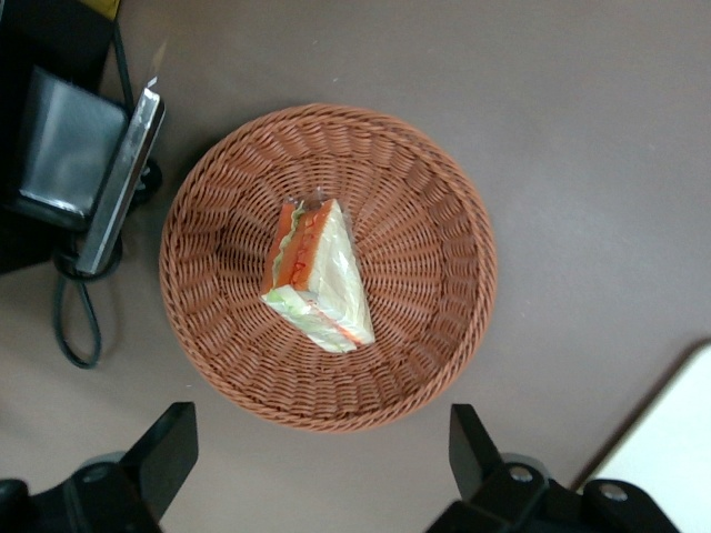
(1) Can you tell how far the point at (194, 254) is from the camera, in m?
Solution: 0.390 m
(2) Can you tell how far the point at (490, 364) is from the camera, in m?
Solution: 0.452 m
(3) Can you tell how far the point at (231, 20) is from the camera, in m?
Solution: 0.375 m
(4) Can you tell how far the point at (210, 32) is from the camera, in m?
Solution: 0.377 m
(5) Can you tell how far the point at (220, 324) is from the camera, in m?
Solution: 0.417 m
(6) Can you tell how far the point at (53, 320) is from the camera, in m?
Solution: 0.436 m
